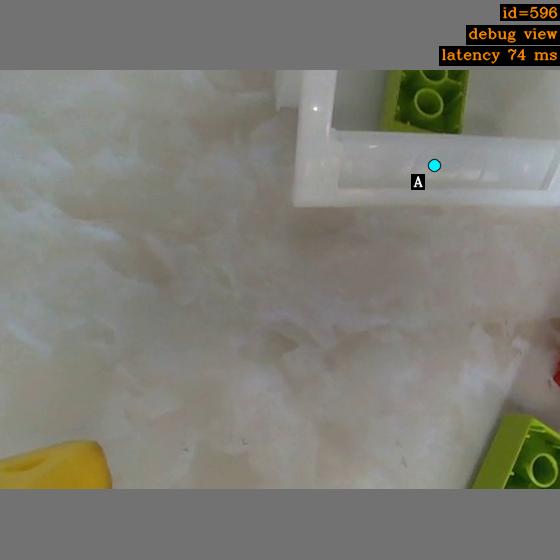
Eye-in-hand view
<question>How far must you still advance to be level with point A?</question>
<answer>11.5 cm</answer>
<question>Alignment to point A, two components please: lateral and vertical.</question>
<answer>3.2 cm right and 3.5 cm up</answer>
